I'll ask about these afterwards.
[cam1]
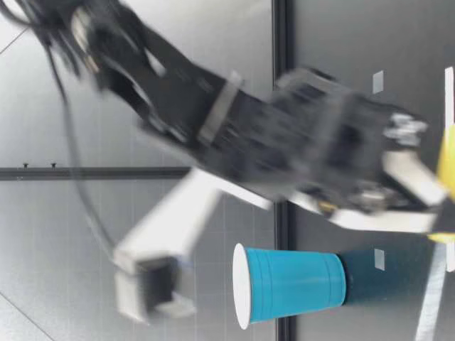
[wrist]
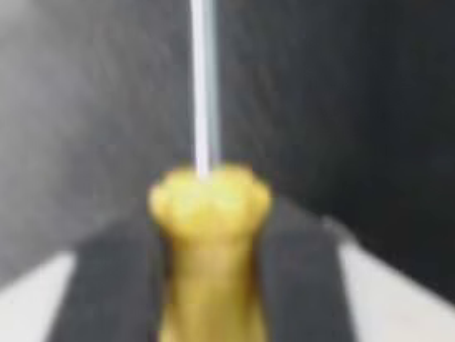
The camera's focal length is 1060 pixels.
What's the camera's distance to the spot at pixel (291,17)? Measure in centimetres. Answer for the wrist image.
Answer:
Roughly 20.2 centimeters.
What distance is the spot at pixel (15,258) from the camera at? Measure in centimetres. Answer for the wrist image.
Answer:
Roughly 20.8 centimeters.
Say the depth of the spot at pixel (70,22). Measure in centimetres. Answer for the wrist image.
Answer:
Roughly 20.4 centimeters.
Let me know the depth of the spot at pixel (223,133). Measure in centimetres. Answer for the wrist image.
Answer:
Roughly 20.5 centimeters.
